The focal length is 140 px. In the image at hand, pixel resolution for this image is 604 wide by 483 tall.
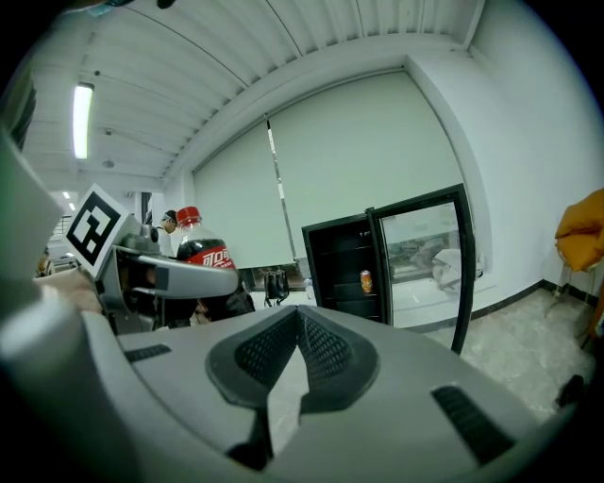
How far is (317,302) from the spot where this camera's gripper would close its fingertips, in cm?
72.8

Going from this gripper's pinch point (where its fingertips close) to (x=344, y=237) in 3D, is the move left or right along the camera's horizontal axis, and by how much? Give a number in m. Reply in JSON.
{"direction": "right", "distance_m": 0.302}

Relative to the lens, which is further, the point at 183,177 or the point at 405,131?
the point at 183,177

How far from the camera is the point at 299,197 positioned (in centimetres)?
137.3

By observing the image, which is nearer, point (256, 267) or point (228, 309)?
point (228, 309)

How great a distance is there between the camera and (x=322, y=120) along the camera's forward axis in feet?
3.94

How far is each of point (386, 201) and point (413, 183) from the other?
0.29 m

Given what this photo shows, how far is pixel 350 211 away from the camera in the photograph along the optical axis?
3.963 ft

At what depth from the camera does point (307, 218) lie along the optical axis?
1.37m

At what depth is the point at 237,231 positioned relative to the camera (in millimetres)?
1753

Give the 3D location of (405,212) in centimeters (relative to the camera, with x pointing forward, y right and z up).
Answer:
(47.6, 39.9, 10.3)

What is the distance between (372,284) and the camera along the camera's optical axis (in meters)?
0.77

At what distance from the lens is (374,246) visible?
1.907 feet

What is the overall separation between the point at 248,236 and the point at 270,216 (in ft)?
1.32

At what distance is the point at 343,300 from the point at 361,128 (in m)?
1.51

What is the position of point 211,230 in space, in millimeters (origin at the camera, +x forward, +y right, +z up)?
(2001, -1396, 137)

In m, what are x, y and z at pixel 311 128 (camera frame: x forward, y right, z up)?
(1.251, 0.104, 1.141)

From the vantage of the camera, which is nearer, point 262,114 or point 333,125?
point 333,125

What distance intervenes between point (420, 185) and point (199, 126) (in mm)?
2879

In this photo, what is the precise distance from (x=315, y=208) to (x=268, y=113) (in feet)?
4.56

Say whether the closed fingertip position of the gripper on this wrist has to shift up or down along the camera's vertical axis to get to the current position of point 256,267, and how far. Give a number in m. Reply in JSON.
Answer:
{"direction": "down", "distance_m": 0.291}

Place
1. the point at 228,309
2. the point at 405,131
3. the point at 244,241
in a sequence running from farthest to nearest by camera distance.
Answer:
the point at 244,241, the point at 405,131, the point at 228,309

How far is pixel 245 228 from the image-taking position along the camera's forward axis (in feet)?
5.54

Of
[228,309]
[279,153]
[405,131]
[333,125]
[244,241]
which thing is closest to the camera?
[228,309]

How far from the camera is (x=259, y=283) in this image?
1.85 m

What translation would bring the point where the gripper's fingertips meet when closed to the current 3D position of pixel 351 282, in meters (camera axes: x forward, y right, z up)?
(0.867, 0.365, -0.258)

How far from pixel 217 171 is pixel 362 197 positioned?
2.04 metres
